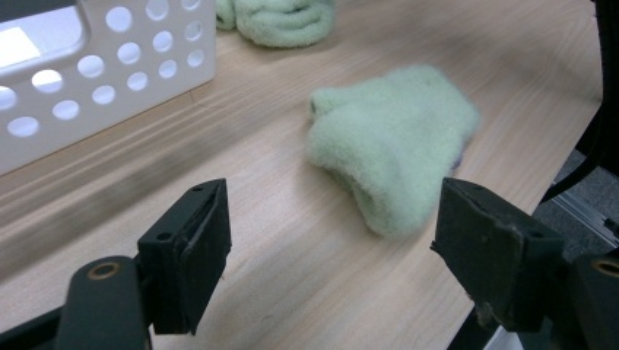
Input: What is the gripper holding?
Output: Nothing
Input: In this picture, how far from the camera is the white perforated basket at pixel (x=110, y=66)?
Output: 12.4 cm.
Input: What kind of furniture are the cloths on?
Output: Table
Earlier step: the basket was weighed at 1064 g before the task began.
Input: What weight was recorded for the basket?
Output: 1064 g
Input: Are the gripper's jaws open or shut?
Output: The gripper's jaws are open.
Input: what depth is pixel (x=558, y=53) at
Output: 28.4 cm.
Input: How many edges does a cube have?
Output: 12 edges
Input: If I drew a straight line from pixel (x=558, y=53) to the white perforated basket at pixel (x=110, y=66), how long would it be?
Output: 35.0 cm.
